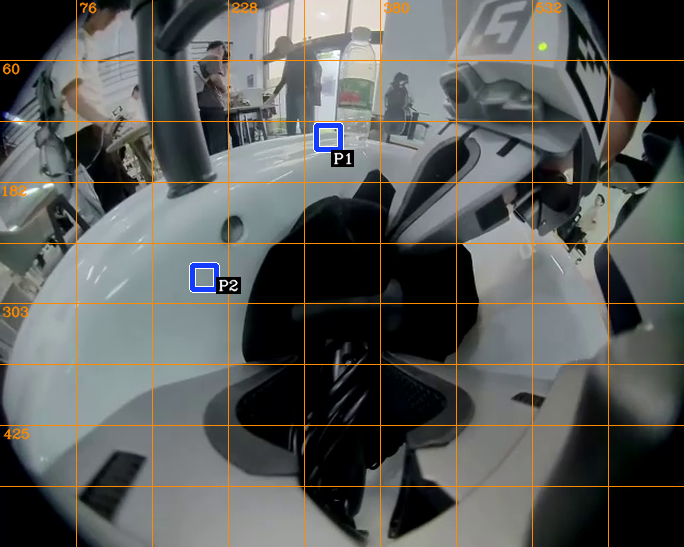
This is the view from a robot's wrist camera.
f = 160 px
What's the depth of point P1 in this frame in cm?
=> 24.7
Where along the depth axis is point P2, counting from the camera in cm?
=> 8.4
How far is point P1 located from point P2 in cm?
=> 31.6
